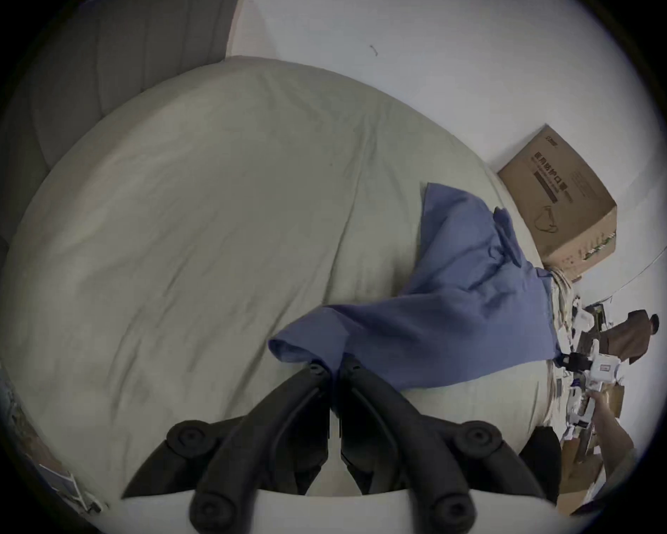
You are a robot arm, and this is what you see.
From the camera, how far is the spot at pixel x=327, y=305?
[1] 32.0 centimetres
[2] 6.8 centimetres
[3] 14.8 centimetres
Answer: 3
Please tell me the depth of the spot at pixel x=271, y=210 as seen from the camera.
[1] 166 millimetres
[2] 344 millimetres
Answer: 1
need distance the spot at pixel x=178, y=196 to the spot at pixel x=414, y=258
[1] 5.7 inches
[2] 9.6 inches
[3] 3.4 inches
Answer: 2
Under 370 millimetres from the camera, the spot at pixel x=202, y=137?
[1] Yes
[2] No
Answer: 1
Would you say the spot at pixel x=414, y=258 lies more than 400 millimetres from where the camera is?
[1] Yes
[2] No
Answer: 2
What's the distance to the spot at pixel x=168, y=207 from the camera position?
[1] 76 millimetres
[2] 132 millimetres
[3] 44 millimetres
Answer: 2
